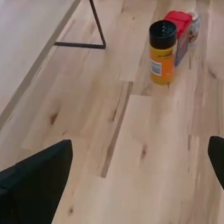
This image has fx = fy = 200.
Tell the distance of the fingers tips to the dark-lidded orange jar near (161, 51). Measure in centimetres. 25.5 centimetres
